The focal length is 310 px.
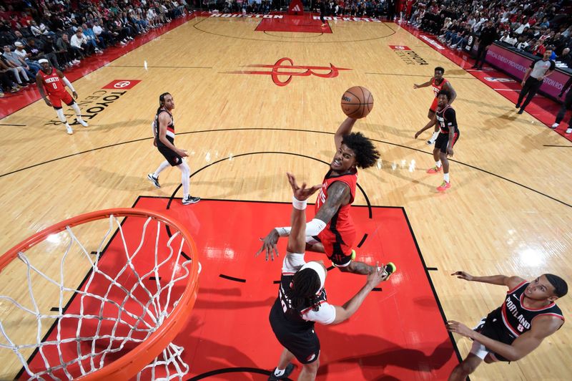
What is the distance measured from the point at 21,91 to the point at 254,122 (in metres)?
7.47

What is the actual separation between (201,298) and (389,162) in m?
4.59

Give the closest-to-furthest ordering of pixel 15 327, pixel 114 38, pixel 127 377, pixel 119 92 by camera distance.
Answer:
pixel 127 377 → pixel 15 327 → pixel 119 92 → pixel 114 38

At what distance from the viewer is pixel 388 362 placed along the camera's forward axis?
325 cm

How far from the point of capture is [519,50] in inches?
450

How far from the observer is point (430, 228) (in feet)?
16.1

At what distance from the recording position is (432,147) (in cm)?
707

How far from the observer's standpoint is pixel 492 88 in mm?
10453

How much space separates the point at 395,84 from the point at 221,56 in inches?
281

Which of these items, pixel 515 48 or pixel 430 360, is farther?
pixel 515 48

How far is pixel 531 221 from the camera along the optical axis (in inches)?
200

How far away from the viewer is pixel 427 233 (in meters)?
4.82

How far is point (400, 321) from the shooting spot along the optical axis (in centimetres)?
362

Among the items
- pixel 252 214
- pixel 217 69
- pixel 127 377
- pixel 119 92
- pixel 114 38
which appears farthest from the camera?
pixel 114 38

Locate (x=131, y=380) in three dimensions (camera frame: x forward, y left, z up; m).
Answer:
(3.12, 1.54, -1.89)

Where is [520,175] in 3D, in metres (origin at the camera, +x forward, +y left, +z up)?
(6.16, -4.61, 0.29)

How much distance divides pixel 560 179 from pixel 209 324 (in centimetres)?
692

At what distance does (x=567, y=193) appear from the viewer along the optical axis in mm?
5715

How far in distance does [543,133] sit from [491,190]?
3.61m

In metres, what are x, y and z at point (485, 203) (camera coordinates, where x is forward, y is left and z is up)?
(5.43, -3.47, -0.23)

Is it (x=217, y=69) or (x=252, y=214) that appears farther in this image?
(x=217, y=69)

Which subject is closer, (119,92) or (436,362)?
(436,362)

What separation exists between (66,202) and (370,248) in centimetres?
499
